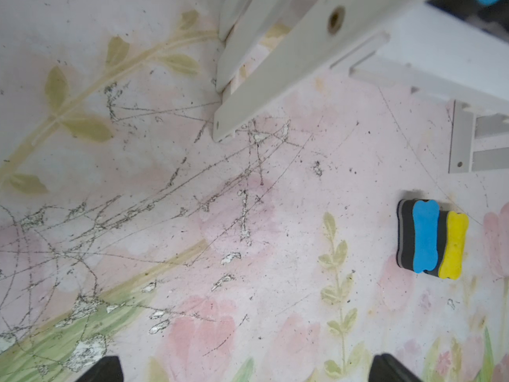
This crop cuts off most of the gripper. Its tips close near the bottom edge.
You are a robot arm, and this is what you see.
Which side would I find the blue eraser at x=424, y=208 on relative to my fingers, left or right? right
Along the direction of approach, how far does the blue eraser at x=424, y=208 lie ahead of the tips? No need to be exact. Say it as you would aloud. nineteen centimetres
